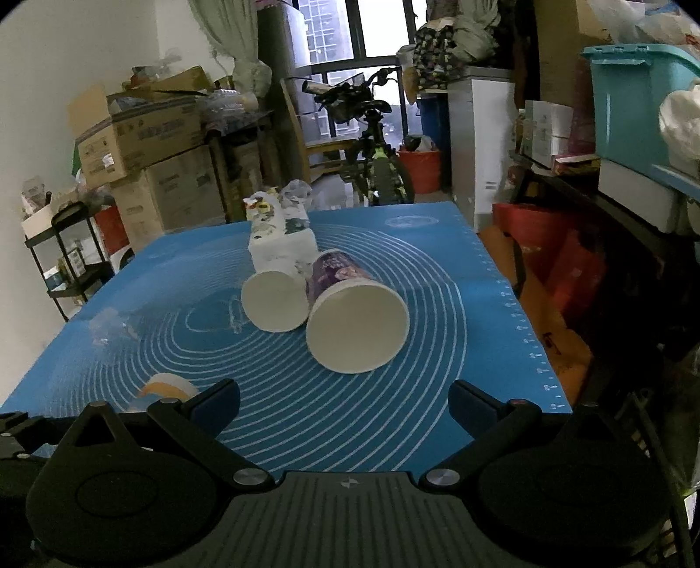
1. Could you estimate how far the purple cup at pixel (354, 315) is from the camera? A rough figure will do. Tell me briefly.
Maybe 25 centimetres.
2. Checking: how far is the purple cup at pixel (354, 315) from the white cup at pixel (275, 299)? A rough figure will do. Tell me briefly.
Roughly 10 centimetres in a straight line.
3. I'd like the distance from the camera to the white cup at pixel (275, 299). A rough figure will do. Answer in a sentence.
The white cup at pixel (275, 299) sits about 31 centimetres away.
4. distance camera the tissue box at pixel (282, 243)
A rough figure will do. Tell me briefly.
Around 42 centimetres.
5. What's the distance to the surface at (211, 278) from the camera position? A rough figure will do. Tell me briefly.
Estimated at 46 centimetres.
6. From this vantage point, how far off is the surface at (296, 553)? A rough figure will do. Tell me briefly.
Around 4 centimetres.
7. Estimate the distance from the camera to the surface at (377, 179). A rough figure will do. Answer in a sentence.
The camera is 82 centimetres from the surface at (377, 179).
